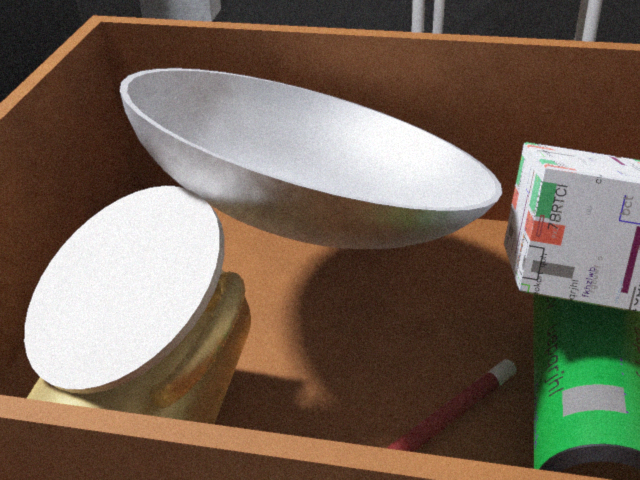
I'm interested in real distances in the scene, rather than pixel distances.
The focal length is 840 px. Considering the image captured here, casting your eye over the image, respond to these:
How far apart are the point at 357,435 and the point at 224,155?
15.5 cm

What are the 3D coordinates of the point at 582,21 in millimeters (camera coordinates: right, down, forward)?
(687, -572, 2205)

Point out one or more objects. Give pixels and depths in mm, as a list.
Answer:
- coaster (125, 290): 330 mm

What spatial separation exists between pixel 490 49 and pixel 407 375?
18.3 cm

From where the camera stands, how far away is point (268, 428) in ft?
1.30

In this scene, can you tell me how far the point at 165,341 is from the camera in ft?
0.99

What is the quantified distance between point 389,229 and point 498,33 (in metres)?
2.27

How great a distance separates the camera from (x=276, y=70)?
49.3 centimetres

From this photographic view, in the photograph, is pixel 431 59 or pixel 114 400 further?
pixel 431 59

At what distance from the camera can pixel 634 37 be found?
7.918 ft

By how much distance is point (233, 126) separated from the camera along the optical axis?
449 millimetres

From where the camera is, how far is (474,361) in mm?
428

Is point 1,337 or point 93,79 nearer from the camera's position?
point 1,337

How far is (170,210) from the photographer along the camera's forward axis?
34.5cm

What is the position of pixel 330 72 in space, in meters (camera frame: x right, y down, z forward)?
(0.006, -0.097, 0.487)

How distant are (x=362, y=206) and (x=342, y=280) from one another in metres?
0.17

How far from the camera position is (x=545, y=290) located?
34.1 cm

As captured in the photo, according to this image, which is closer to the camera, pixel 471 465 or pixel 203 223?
pixel 471 465
